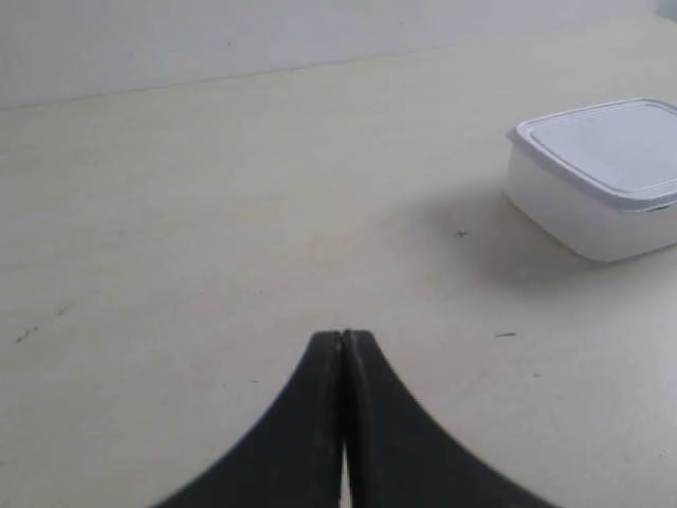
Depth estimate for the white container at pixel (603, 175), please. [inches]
It's roughly 15.0 in from the lens.
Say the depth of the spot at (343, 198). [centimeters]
Roughly 46.0 cm from the viewpoint.
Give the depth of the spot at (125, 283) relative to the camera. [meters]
Roughly 0.370 m from the viewpoint.
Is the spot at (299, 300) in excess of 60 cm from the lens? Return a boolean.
False
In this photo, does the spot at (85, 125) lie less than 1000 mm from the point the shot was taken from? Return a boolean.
True
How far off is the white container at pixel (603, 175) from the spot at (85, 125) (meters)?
I'd say 0.495 m.
